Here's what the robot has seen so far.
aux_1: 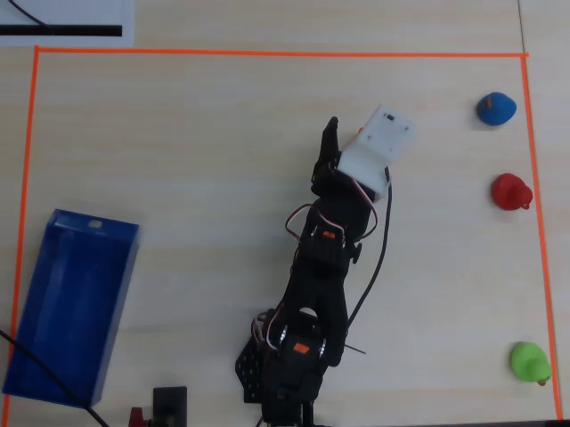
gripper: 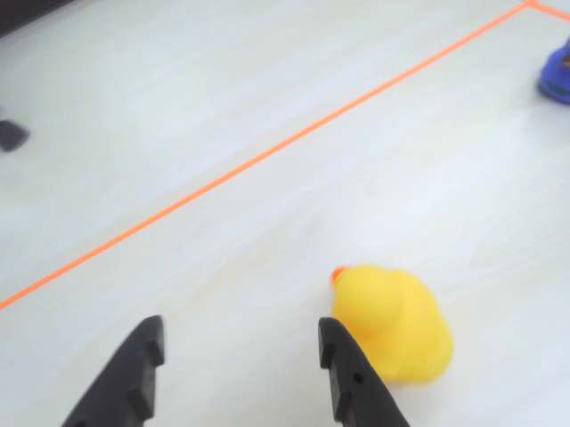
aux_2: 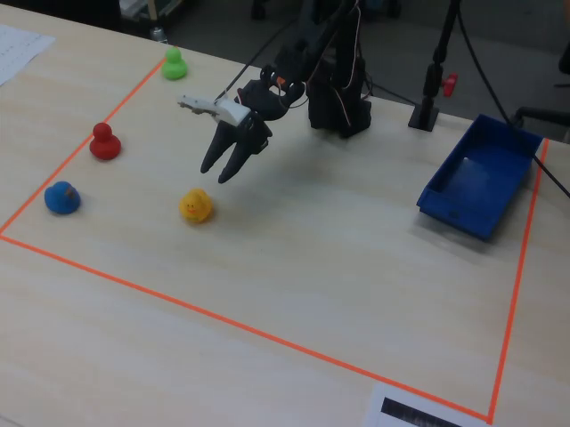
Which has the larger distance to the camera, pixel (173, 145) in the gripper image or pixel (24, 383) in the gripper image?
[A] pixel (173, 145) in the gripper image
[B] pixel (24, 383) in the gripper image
[A]
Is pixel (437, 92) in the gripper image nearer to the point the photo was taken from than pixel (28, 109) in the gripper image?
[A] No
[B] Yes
[B]
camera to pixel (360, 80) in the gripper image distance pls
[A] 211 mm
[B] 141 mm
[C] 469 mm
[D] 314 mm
[D]
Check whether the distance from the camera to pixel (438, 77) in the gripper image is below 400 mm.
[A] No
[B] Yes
[B]
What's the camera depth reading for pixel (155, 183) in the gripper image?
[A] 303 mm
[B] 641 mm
[A]
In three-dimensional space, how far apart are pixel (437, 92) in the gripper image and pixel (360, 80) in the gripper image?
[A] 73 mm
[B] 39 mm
[A]
